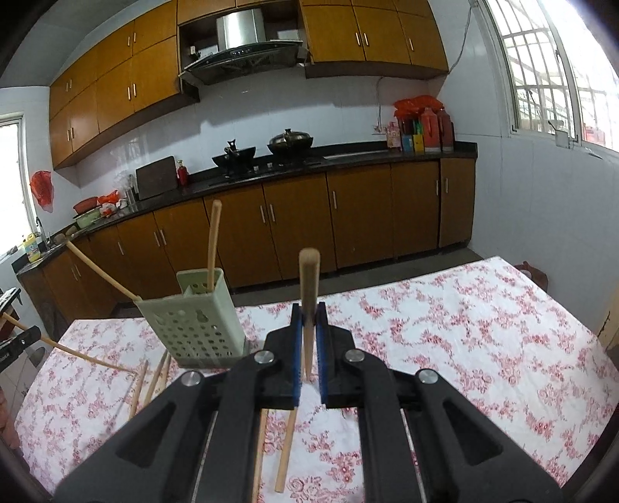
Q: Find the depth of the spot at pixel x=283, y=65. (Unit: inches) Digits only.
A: 55.5
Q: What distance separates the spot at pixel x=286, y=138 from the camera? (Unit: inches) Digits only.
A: 54.7
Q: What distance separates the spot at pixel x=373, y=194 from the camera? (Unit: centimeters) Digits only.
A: 139.5
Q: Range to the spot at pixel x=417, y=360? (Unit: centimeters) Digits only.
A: 28.0
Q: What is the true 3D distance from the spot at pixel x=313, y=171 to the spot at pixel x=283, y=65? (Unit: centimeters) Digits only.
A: 100.2
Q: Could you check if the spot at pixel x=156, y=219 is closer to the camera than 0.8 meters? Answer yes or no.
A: no
